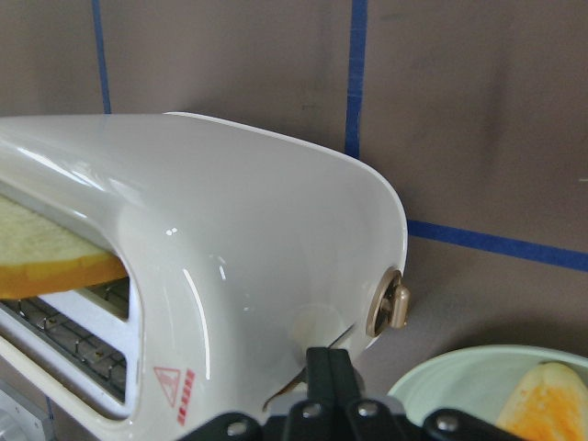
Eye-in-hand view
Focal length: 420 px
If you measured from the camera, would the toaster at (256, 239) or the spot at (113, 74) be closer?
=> The toaster at (256, 239).
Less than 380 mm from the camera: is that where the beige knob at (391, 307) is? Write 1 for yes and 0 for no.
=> 1
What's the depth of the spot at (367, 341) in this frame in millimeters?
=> 216 mm.
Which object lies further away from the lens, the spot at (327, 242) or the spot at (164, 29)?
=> The spot at (164, 29).
